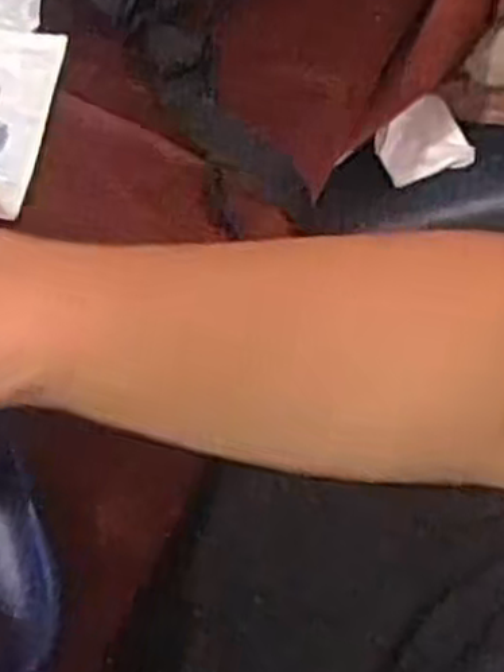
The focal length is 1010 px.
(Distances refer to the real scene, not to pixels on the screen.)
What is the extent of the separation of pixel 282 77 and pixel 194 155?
0.08m

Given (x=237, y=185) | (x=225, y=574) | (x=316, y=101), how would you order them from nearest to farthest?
(x=225, y=574), (x=237, y=185), (x=316, y=101)

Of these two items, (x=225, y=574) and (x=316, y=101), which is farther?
(x=316, y=101)

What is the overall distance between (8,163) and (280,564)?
22.4 centimetres

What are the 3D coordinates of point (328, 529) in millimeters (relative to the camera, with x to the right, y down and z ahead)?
(32, 81, 447)

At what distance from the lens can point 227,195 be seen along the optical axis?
49.0 centimetres

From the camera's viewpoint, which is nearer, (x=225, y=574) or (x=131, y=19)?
(x=225, y=574)

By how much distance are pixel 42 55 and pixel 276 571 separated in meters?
0.28

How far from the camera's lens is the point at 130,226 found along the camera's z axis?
481mm

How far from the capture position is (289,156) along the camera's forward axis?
20.80 inches

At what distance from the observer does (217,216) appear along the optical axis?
487 millimetres

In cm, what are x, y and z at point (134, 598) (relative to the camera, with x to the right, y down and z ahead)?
(-4.9, 10.7, 42.8)

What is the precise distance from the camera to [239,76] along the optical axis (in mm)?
533

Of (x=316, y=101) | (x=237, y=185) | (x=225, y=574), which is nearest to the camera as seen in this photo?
(x=225, y=574)

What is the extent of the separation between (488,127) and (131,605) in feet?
1.51

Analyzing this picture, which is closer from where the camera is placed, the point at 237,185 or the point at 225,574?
the point at 225,574

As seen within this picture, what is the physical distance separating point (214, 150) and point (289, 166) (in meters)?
0.04

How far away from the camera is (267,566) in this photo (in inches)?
17.40

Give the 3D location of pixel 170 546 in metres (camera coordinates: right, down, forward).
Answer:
(-0.035, 0.088, 0.437)

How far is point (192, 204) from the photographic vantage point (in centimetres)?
48.7

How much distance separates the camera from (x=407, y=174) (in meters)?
0.70

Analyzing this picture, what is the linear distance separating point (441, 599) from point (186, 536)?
4.25 inches

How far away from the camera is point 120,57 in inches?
20.45
